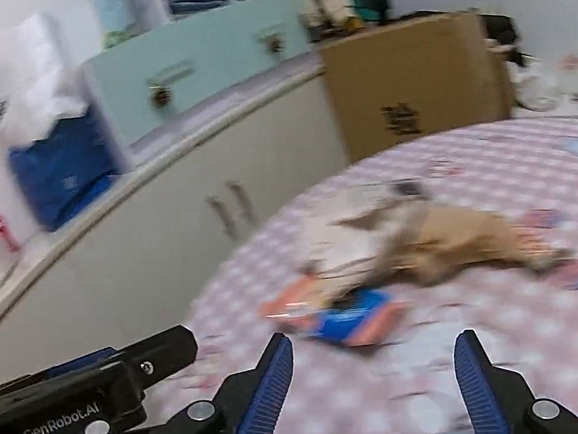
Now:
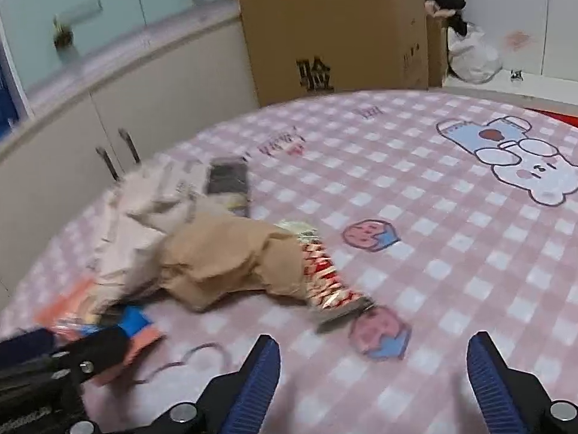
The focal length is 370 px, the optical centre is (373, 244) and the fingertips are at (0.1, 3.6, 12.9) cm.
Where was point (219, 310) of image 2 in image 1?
[447, 281]
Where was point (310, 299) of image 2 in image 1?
[523, 259]
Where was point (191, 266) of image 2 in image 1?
[438, 242]
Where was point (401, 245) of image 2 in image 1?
[565, 222]
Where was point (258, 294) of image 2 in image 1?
[477, 265]
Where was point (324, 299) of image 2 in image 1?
[537, 253]
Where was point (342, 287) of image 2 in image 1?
[545, 246]
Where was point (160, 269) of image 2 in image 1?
[404, 251]
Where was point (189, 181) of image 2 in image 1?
[383, 195]
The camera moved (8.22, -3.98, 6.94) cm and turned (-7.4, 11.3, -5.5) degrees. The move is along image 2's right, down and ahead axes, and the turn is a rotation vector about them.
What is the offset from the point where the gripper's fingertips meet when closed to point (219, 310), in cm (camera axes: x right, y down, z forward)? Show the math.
Match in image 1: (447, 281)
Lens distortion: too large to triangulate
Estimated depth ≈ 18.1 cm
Right of the camera ≈ -8.1 cm
Down from the camera ≈ 3.5 cm
Offset = (right, down, depth) - fingertips = (-8.1, 3.5, 18.1) - (0.1, 3.6, 12.9) = (-8.2, -0.1, 5.2) cm
Between the fingers? no
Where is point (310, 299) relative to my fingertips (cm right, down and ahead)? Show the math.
Match in image 1: (523, 259)
Lens distortion: too large to triangulate
Estimated depth ≈ 16.6 cm
Right of the camera = (x - centre x) × depth / focal length = (310 - 373) × 16.6 / 370 = -2.8 cm
Down from the camera = (y - centre y) × depth / focal length = (299 - 244) × 16.6 / 370 = 2.5 cm
Offset = (right, down, depth) - fingertips = (-2.8, 2.5, 16.6) - (0.1, 3.6, 12.9) = (-2.9, -1.1, 3.7) cm
Between the fingers? no
